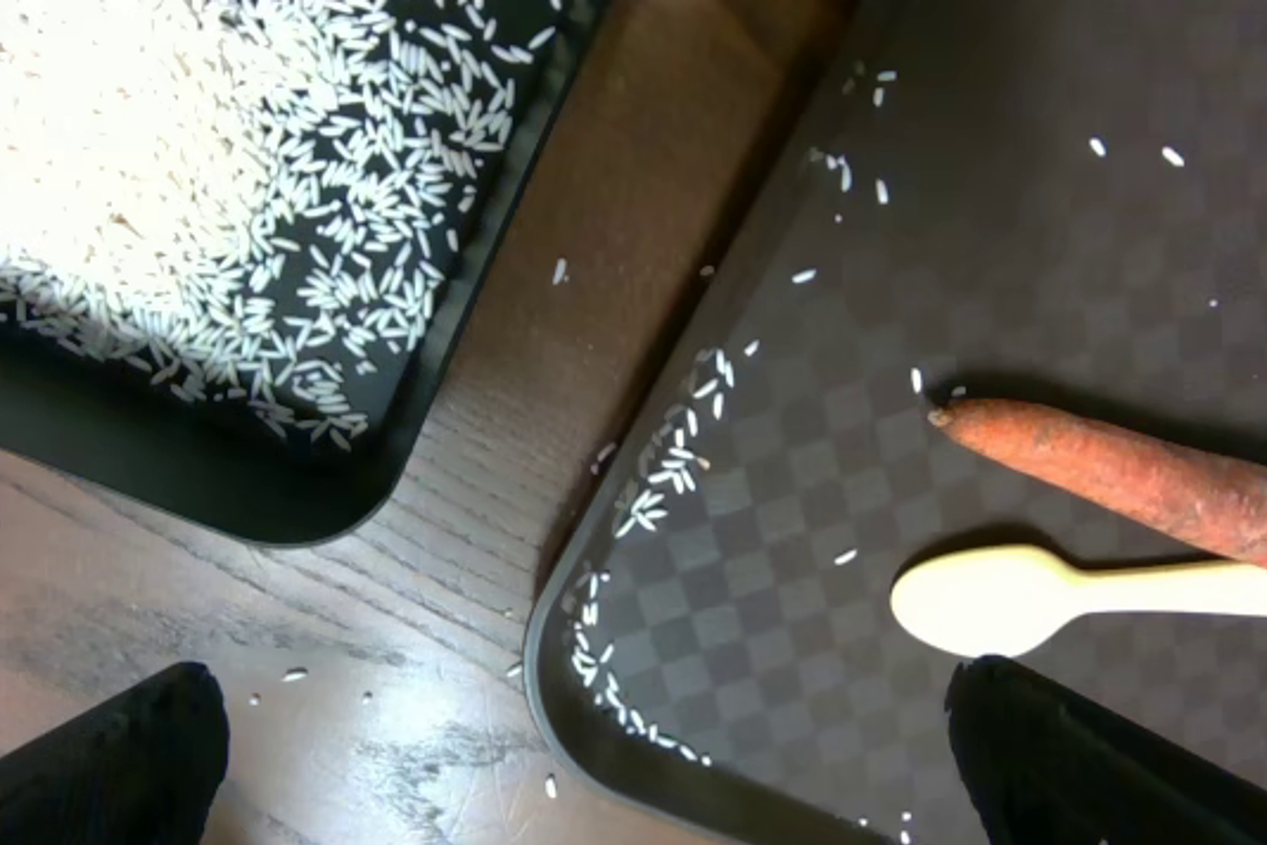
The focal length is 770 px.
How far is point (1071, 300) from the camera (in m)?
0.20
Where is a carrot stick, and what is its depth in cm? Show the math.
Pixel: (1249, 511)
Opposite edges: (1127, 515), (1148, 437)
Size in pixels = sqrt((1148 - 1127)^2 + (515 - 437)^2) = 81 px
True size: about 2.2 cm
Depth = focal length * true size / size in pixels = 770 * 2.2 / 81 = 20.9 cm
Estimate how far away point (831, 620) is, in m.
0.22
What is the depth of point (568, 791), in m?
0.23
